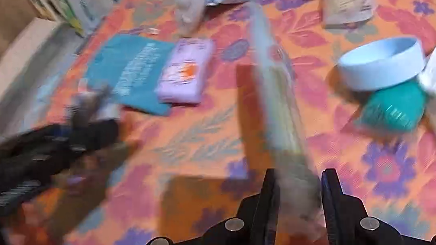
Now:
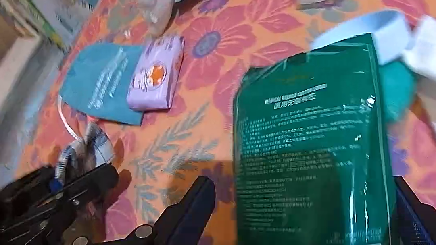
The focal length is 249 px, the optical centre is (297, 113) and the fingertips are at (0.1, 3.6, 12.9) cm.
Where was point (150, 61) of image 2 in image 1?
[181, 58]
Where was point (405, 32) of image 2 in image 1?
[421, 58]
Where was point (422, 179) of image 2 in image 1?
[426, 184]
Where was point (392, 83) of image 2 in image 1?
[405, 100]
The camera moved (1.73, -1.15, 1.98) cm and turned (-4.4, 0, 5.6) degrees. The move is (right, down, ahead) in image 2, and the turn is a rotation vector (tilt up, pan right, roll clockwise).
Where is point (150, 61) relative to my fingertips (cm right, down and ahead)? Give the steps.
Match in image 1: (181, 58)
Lens distortion: too large to triangulate
Estimated depth ≈ 19.3 cm
Right of the camera ≈ -13.3 cm
Down from the camera ≈ -4.6 cm
Offset = (right, down, depth) - fingertips = (-13.3, -4.6, 19.3) - (0.1, 3.6, 12.9) = (-13.4, -8.2, 6.4) cm
Between the fingers? no
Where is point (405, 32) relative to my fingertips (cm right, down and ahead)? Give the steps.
Match in image 1: (421, 58)
Lens distortion: too large to triangulate
Estimated depth ≈ 13.5 cm
Right of the camera ≈ 6.5 cm
Down from the camera ≈ -4.9 cm
Offset = (right, down, depth) - fingertips = (6.5, -4.9, 13.5) - (0.1, 3.6, 12.9) = (6.4, -8.5, 0.6) cm
Between the fingers? no
